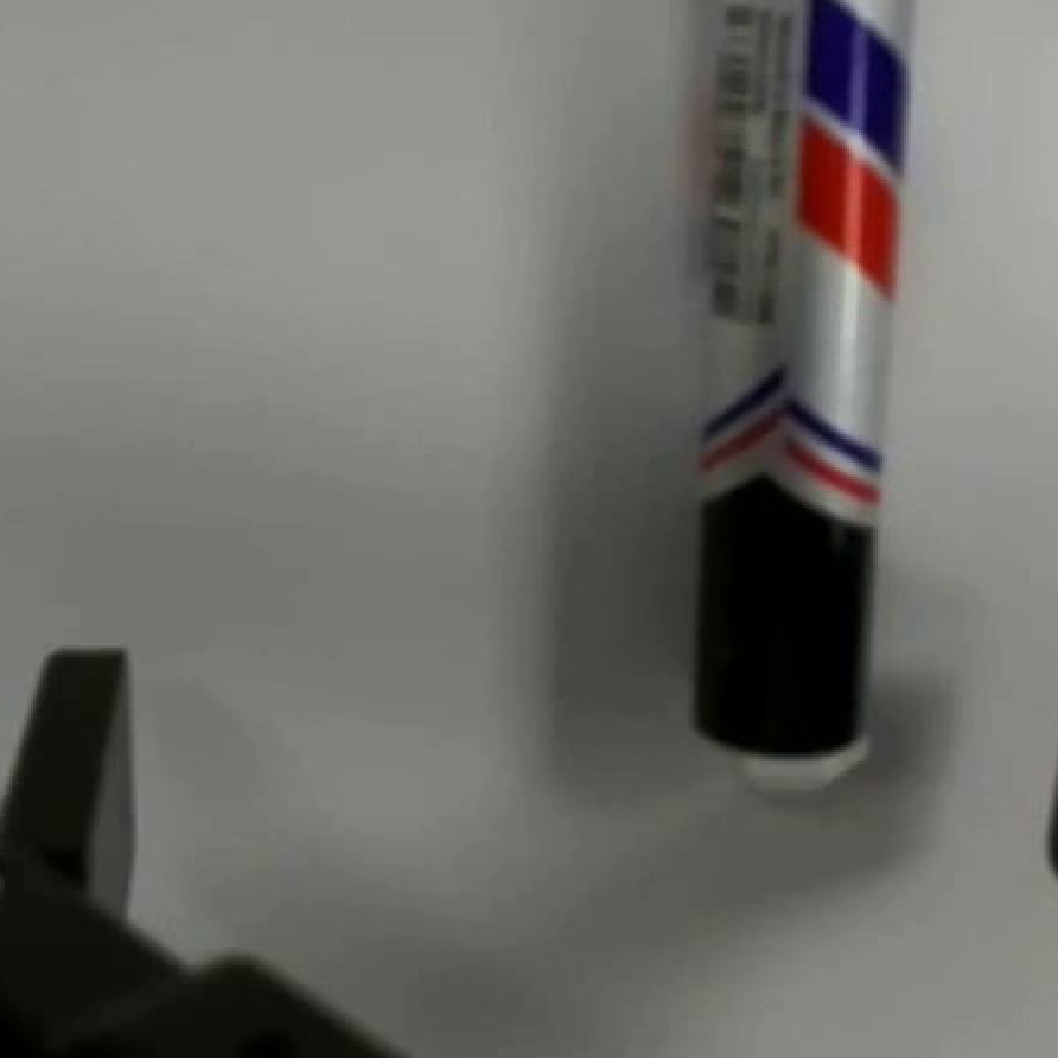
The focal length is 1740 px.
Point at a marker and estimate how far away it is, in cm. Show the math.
Location: (793, 371)
Endpoints: (710, 219), (898, 225)
Span in the image = sqrt((898 - 710)^2 + (225 - 219)^2) = 188 px
Real span: about 1.5 cm
Depth = focal length * real span / span in the image = 1740 * 1.5 / 188 = 13.9 cm
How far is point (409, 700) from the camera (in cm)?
17.2
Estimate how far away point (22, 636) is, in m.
0.170
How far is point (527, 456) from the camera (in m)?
0.162
